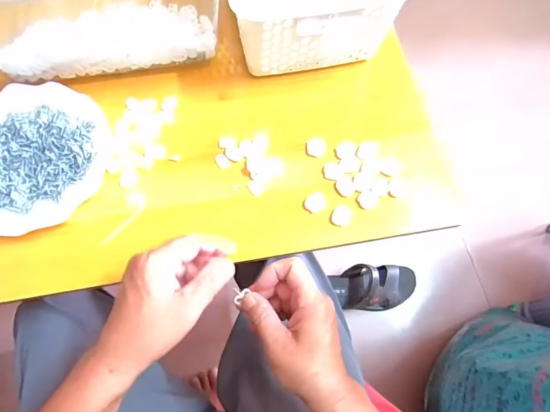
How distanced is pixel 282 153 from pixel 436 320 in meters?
0.747

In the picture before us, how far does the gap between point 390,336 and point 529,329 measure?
1.368 feet

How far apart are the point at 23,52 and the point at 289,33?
0.314m

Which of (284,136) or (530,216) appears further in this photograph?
(530,216)

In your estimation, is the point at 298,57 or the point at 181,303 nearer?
the point at 181,303

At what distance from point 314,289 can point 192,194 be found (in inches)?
7.39

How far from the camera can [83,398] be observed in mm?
260

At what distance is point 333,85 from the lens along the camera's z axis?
18.09 inches

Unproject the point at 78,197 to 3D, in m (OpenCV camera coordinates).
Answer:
(-0.220, -0.009, 0.395)

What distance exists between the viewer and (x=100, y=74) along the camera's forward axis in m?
0.447

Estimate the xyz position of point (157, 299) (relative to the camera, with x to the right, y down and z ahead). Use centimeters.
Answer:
(-9.2, 7.4, 27.7)

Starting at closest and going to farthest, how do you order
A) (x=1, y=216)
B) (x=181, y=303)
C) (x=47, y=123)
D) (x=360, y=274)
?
(x=181, y=303) < (x=1, y=216) < (x=47, y=123) < (x=360, y=274)

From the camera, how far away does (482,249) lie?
1.069 m

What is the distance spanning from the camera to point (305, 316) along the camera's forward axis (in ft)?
1.021

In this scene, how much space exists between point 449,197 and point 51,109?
1133mm

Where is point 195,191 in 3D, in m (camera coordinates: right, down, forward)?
(-0.094, -0.017, 0.418)

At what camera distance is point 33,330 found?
1.476ft

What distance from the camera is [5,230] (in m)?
0.364

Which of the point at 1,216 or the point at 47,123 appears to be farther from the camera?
the point at 47,123

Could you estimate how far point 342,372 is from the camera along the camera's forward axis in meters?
0.315

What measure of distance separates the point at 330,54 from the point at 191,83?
18.2cm

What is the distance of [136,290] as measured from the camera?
0.281 metres

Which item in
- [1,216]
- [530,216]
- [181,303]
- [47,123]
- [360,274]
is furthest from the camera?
[530,216]
